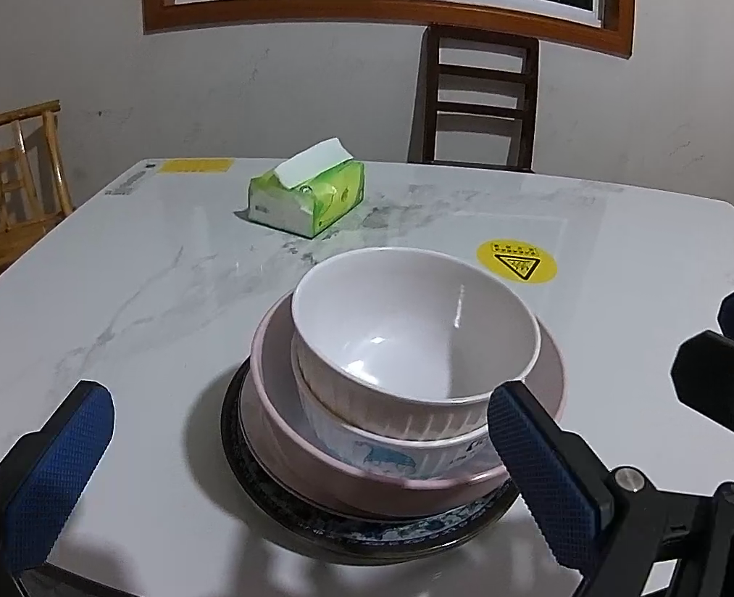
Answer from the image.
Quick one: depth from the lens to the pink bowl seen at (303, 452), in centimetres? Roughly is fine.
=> approx. 17 centimetres
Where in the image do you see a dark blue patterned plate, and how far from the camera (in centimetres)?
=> (375, 539), 20 centimetres
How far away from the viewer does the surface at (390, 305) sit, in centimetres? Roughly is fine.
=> approx. 25 centimetres
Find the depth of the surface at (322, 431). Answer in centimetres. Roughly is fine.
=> approx. 19 centimetres
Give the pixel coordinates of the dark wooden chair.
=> (477, 96)
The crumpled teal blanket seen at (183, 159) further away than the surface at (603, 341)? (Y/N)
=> not visible
